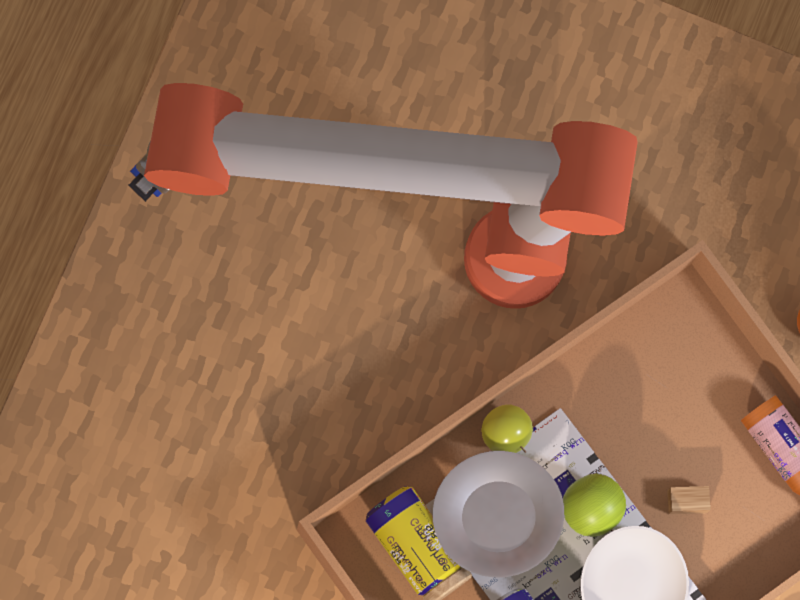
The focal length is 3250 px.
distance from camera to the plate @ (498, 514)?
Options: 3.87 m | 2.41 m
3.87 m

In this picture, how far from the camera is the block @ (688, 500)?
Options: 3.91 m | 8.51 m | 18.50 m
3.91 m

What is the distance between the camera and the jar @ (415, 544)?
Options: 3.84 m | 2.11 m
3.84 m

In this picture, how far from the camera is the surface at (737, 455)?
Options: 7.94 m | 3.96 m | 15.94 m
3.96 m

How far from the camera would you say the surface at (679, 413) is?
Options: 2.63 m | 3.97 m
3.97 m

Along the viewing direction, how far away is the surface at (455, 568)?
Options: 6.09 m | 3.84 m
3.84 m

